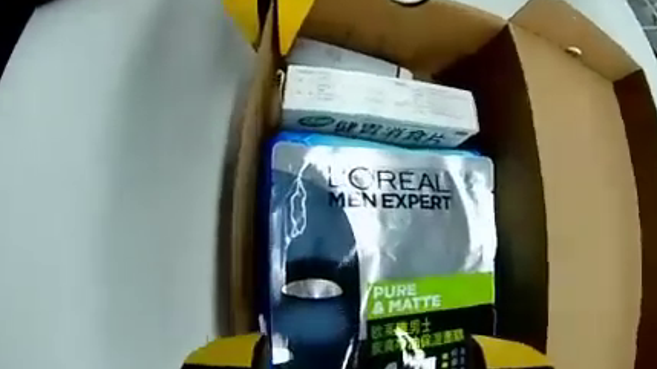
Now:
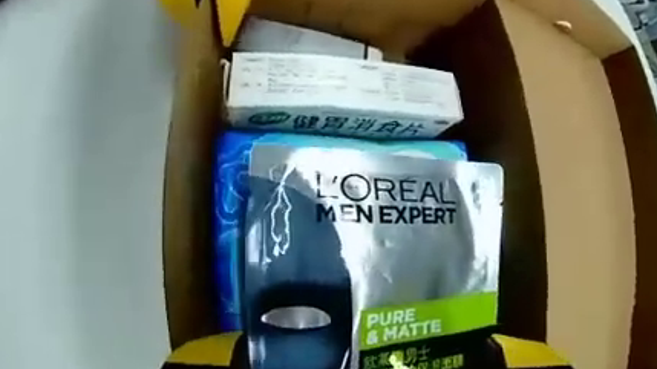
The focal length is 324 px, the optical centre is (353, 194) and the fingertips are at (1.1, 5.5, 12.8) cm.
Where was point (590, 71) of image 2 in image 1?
[600, 92]
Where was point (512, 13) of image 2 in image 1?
[525, 40]
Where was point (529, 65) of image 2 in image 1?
[537, 86]
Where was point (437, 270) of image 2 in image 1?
[435, 250]
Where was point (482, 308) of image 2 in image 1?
[478, 287]
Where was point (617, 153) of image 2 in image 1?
[625, 170]
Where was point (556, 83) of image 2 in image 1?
[565, 103]
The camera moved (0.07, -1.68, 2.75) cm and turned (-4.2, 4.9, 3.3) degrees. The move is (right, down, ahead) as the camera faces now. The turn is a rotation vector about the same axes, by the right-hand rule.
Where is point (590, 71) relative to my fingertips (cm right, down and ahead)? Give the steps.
Match in image 1: (600, 92)
Lens distortion: too large to triangulate
Depth ≈ 19.6 cm
Right of the camera ≈ 19.2 cm
Down from the camera ≈ -10.0 cm
From the fingertips = (right, down, depth) − fingertips = (19.2, -10.0, 19.6) − (1.1, 5.5, 12.8) = (18.1, -15.5, 6.8) cm
Between the fingers? no
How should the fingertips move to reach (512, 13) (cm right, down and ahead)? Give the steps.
Match in image 1: (525, 40)
Lens distortion: too large to triangulate
Depth ≈ 16.0 cm
Right of the camera ≈ 9.8 cm
Down from the camera ≈ -11.3 cm
From the fingertips = (right, down, depth) − fingertips = (9.8, -11.3, 16.0) − (1.1, 5.5, 12.8) = (8.7, -16.8, 3.2) cm
Between the fingers? no
